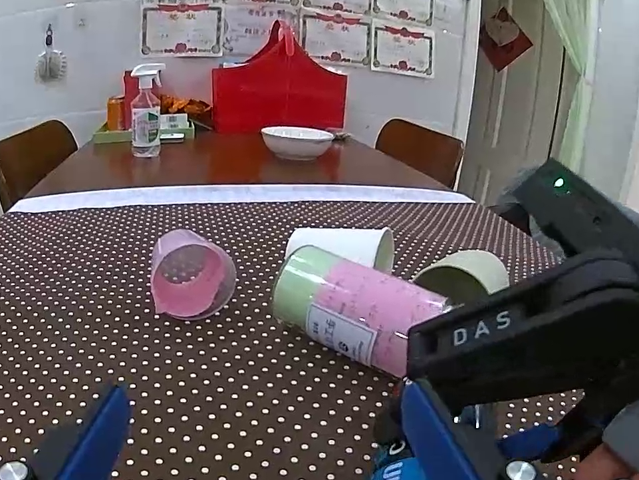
To crop this photo so the white cup at <369, 247> is cut out but the spray bottle at <144, 106> stays in, which side should be trimmed: left or right?
a: left
b: right
b
If the only one of the spray bottle at <144, 106> and the pink cup at <192, 277> left unmoved is the one nearest the lens, is the pink cup at <192, 277> left unmoved?
a: no
b: yes
b
A pointer held at the white cup at <369, 247> should indicate the pink cup at <192, 277>. Which way in the image does it aim horizontally, left or right?
a: left
b: right
a
Is a right pan the correct fix for the spray bottle at <144, 106> being off-centre?
a: no
b: yes
a
